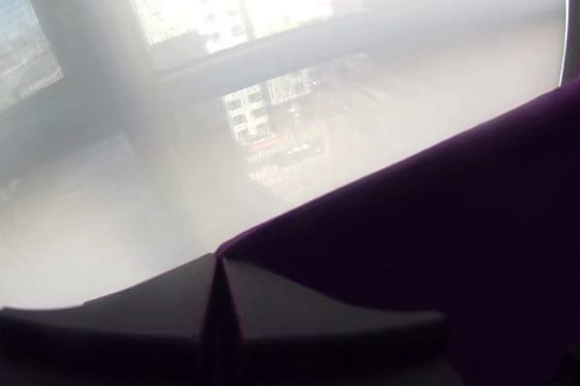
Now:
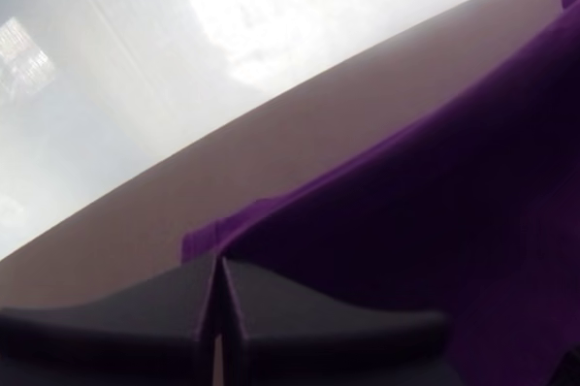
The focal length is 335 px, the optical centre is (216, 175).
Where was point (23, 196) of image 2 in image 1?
[110, 255]
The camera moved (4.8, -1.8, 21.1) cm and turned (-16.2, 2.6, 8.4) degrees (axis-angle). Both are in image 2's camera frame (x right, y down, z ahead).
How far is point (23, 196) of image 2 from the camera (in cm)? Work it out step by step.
Same point in image 1: (110, 255)
Lens distortion: too large to triangulate
Estimated depth ≈ 41.1 cm
